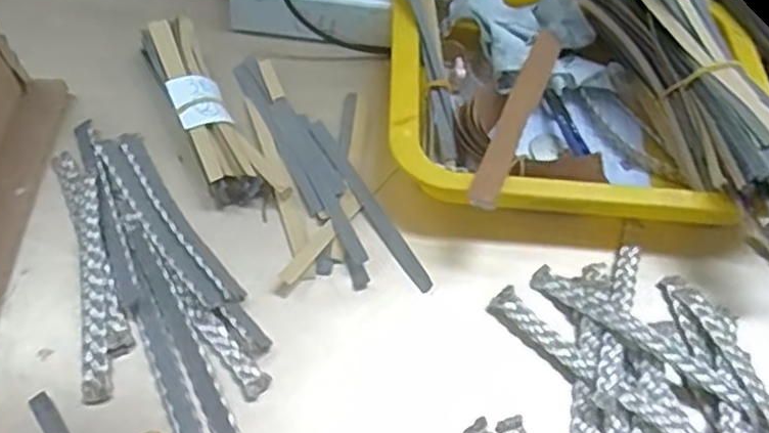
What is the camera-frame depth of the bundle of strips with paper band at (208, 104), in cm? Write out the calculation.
Opposite edges: (157, 20), (247, 205)
Real size across the view ≈ 13.0 cm
Size in pixels = √((247 - 157)² + (205 - 20)²) = 206 px
Focal length ≈ 720 px
Distance = focal length · real size / size in pixels = 720 · 13.0 / 206 = 45.4 cm
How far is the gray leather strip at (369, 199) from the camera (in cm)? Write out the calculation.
Opposite edges: (309, 120), (429, 292)
Real size across the view ≈ 12.9 cm
Size in pixels = √((429 - 309)² + (292 - 120)²) = 210 px
Distance = focal length · real size / size in pixels = 720 · 12.9 / 210 = 44.2 cm
